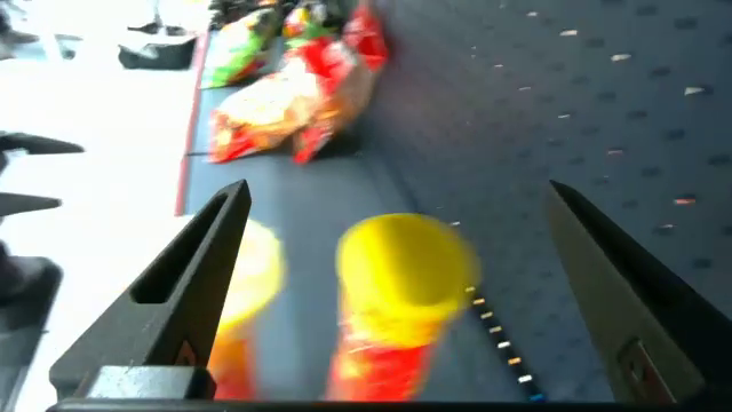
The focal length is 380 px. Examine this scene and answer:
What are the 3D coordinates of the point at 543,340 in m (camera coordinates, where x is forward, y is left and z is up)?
(0.320, -0.155, -0.116)

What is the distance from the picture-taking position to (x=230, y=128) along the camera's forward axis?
60.6cm

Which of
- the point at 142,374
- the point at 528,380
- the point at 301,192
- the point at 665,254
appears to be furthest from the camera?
the point at 301,192

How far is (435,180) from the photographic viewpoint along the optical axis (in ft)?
1.548

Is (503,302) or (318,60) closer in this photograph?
(503,302)

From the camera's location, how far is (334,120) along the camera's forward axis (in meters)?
0.631

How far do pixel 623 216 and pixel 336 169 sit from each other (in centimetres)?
46.2

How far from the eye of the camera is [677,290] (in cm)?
7.8

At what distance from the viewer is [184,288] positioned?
0.265ft

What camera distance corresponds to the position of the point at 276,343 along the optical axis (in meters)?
0.384

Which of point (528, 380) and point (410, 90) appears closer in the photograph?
point (528, 380)

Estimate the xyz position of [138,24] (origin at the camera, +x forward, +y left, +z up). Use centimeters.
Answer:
(291.3, 178.1, 143.1)

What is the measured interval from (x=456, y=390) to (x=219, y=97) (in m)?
0.682

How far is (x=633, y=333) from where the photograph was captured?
7.9 centimetres

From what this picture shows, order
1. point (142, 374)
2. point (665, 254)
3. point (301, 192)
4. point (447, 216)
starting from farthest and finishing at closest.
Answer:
point (301, 192) → point (447, 216) → point (665, 254) → point (142, 374)

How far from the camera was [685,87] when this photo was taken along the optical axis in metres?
0.215

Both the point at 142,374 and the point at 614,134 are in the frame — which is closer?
the point at 142,374

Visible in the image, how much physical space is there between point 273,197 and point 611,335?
0.515m

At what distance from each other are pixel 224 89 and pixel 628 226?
0.763 metres

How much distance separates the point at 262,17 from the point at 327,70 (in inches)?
11.83

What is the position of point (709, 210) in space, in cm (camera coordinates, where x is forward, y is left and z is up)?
(20.7, -19.4, -0.2)

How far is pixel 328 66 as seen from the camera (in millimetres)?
587

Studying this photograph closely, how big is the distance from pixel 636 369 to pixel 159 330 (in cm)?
9.8
